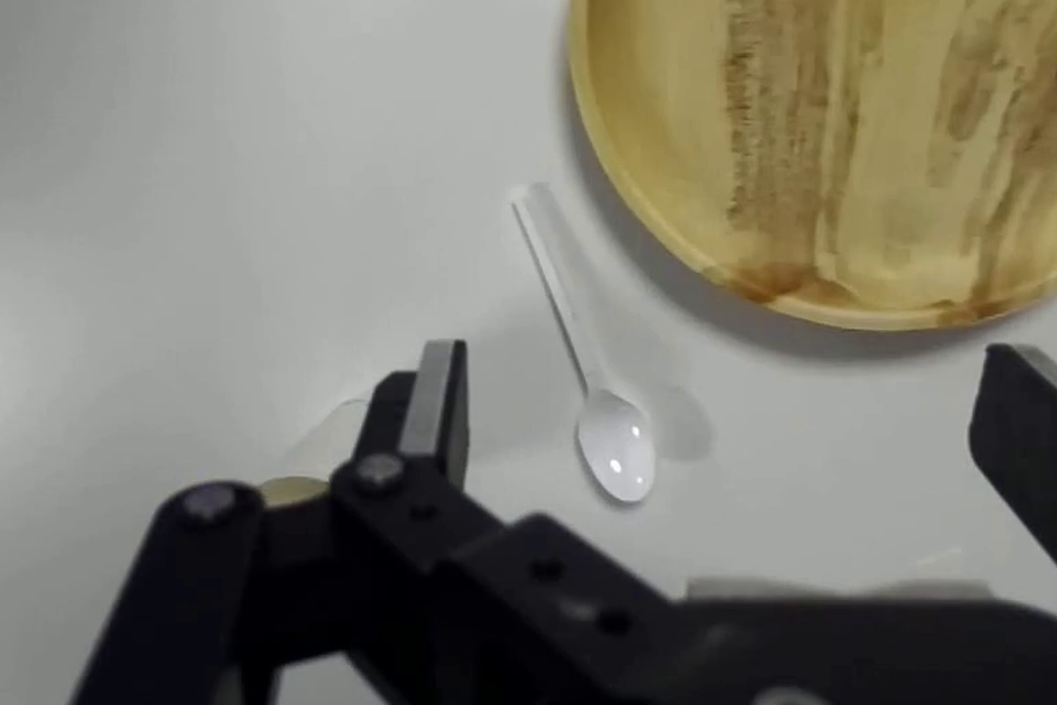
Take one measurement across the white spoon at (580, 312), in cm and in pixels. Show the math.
Actual size ≈ 16.8 cm
Endpoints: (546, 186), (632, 500)
Apparent size = sqrt((632 - 546)^2 + (500 - 186)^2) = 326 px
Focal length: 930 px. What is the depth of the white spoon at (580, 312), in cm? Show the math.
Distance = focal length * actual size / apparent size = 930 * 16.8 / 326 = 47.9 cm
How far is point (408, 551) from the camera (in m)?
0.099
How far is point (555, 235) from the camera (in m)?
0.459
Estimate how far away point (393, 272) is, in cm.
47.6
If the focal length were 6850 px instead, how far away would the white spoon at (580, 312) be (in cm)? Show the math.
Distance = focal length * actual size / apparent size = 6850 * 16.8 / 326 = 353.0 cm
